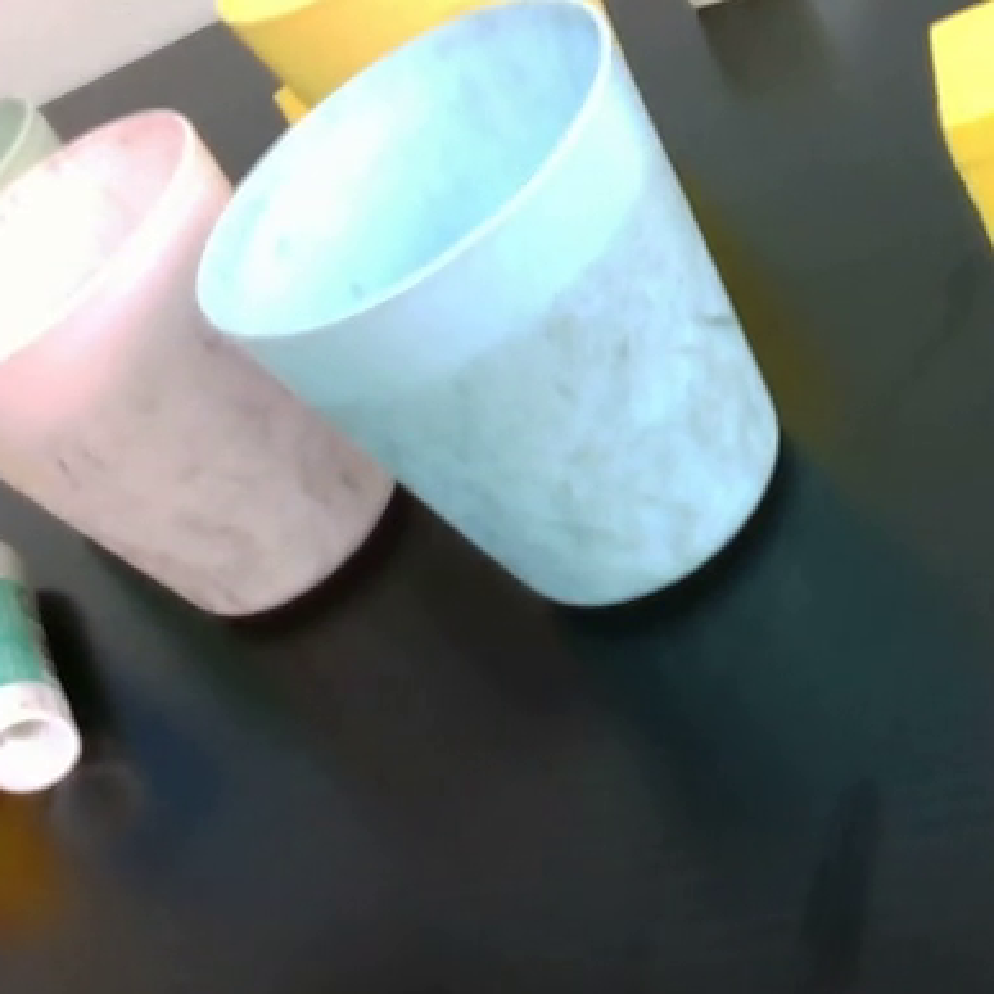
[request] In image coordinates where y increases downward, which object has the bigger y value: the yellow cup at <337, 1> or the light blue cup at <463, 258>?
A. the light blue cup B. the yellow cup
[reply] A
[request] Where would the yellow cup at <337, 1> land, top or bottom, once the image is given a quarter-turn counterclockwise?
A. bottom B. top
[reply] A
[request] Say someone nudges the yellow cup at <337, 1> straight away from the middle of the picture. Would it slide right or left?
A. left B. right
[reply] A
